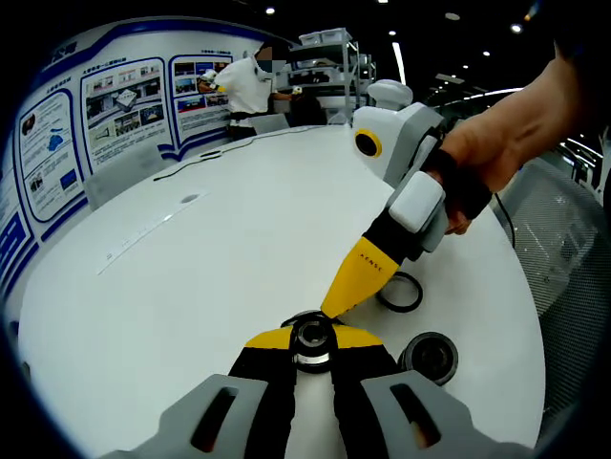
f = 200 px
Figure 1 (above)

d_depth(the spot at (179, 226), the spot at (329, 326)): 166 mm
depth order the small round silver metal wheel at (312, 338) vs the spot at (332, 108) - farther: the spot at (332, 108)
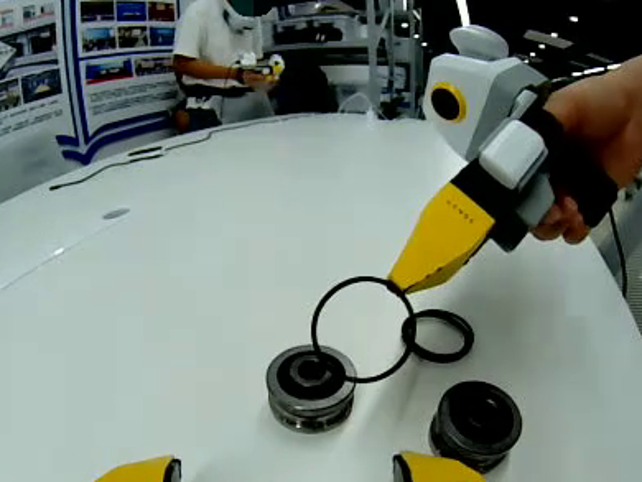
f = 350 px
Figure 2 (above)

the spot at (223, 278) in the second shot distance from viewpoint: 260 mm
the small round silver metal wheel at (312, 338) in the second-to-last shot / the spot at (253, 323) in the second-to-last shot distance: 54 mm
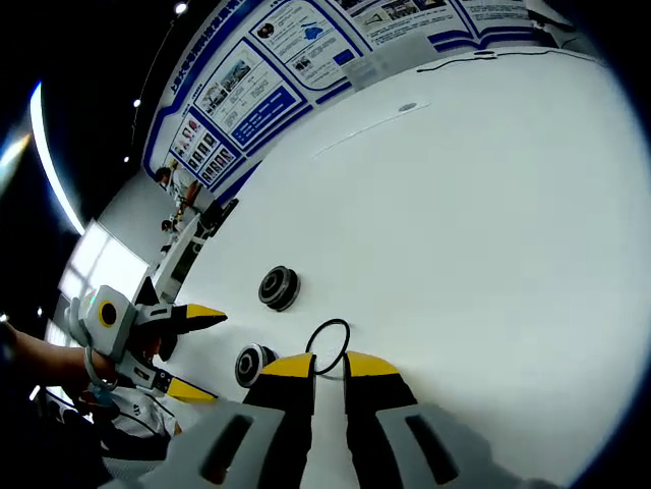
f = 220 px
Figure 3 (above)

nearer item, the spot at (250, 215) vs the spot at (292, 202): the spot at (292, 202)
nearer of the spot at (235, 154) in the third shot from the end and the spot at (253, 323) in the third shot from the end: the spot at (253, 323) in the third shot from the end
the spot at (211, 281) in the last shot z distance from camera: 375 mm
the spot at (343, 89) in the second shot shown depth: 2499 mm
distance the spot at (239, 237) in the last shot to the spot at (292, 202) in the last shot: 150 mm
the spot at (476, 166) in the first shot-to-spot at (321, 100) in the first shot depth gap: 2083 mm
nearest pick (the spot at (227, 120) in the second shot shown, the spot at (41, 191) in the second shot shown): the spot at (41, 191) in the second shot shown
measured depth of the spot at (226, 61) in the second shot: 1385 mm
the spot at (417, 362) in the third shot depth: 101 mm
